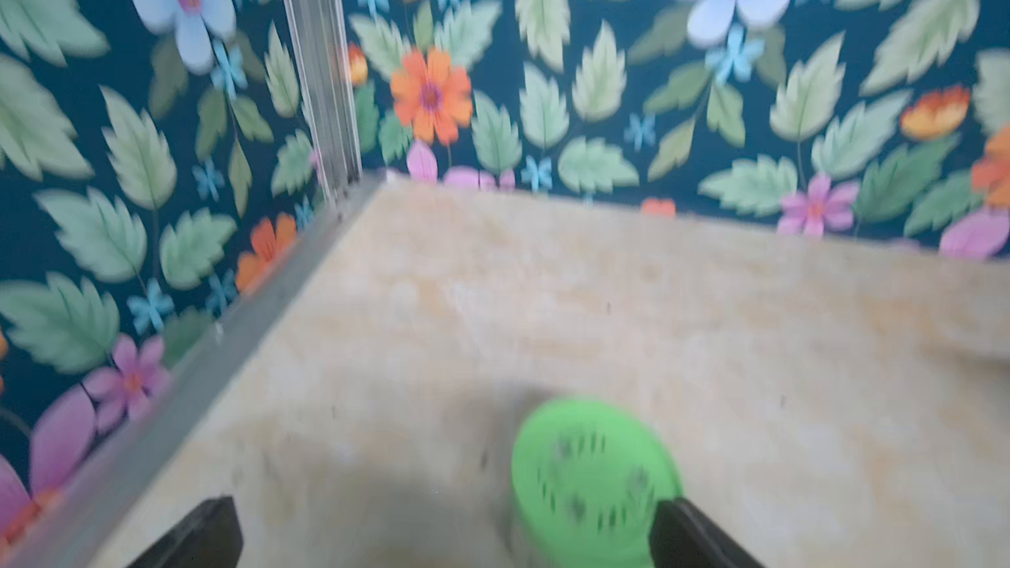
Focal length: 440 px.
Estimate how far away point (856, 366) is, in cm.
29.1
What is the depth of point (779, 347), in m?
0.305
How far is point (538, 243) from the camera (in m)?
0.387
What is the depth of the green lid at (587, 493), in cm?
19.4
